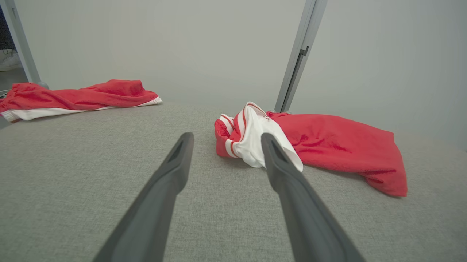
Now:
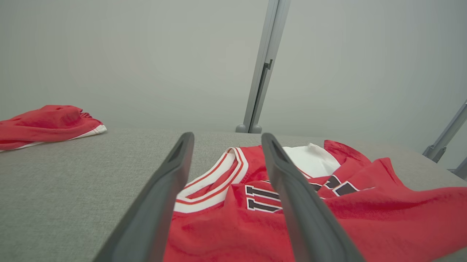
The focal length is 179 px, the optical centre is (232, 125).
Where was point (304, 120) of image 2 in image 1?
[336, 110]
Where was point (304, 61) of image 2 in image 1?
[342, 49]
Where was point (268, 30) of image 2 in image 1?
[307, 17]
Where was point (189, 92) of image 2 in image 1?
[226, 76]
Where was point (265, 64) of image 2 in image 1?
[301, 50]
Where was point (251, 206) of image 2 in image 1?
hidden
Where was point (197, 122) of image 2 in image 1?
[231, 105]
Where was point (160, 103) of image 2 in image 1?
[199, 85]
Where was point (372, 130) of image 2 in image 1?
[408, 124]
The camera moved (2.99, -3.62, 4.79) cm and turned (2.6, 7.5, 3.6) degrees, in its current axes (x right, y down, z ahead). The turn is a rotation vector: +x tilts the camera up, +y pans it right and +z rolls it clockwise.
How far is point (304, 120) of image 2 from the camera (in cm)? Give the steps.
Same point in image 1: (336, 110)
Lens distortion: small
Without the rotation = (336, 110) rotated by (-2.6, -7.5, -3.6) degrees = (306, 113)
Disparity in y = 113 − 120 = -7 px, too small to triangulate
Estimated depth ≈ 76.8 cm
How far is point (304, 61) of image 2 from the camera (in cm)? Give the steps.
Same point in image 1: (342, 49)
Lens distortion: small
Without the rotation = (342, 49) rotated by (-2.6, -7.5, -3.6) degrees = (306, 57)
Disparity in y = 57 − 61 = -4 px, too small to triangulate
Estimated depth ≈ 64.4 cm
